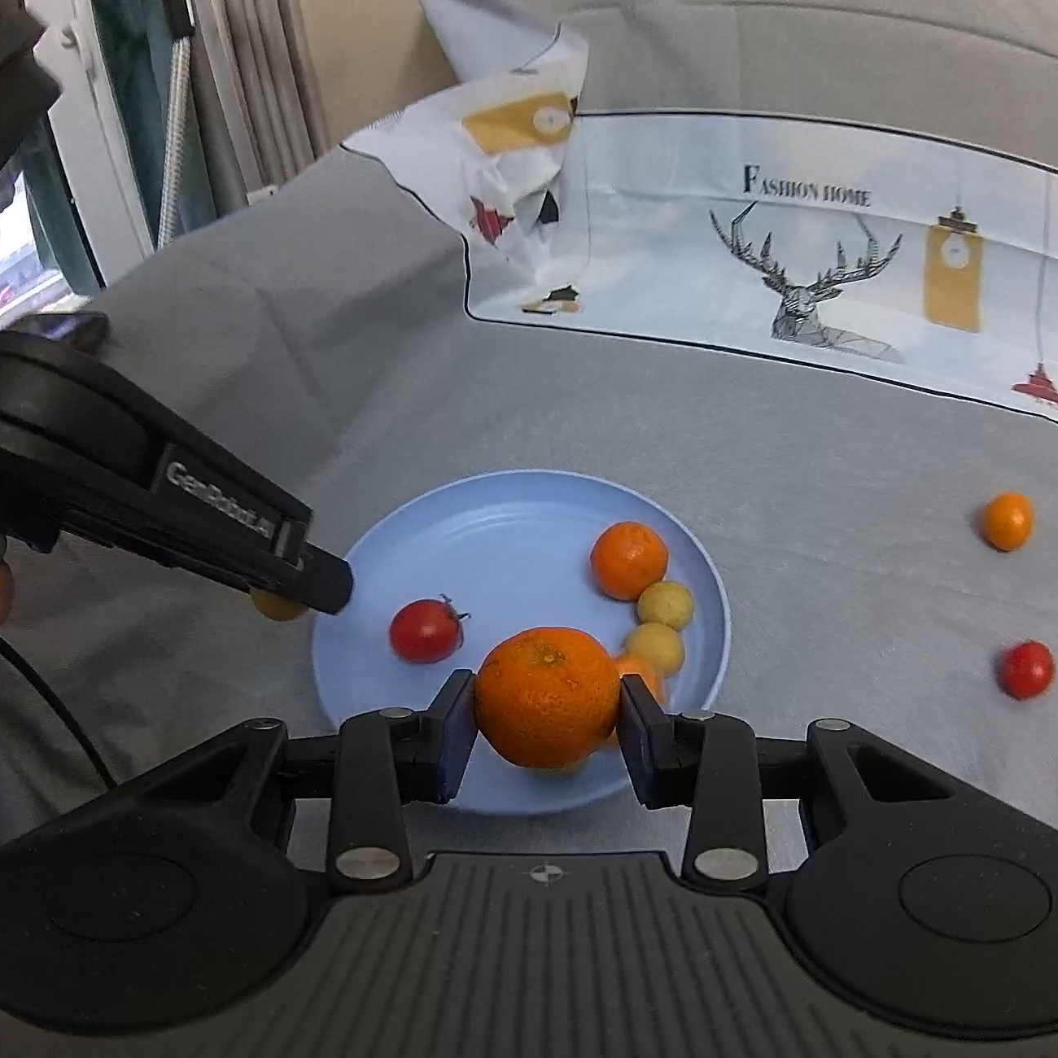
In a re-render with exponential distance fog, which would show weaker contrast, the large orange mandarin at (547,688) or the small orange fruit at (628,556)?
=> the small orange fruit
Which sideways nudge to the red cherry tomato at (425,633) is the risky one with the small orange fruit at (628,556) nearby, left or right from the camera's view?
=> right
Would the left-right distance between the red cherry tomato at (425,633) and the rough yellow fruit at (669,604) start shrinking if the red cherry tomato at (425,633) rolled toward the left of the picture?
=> no
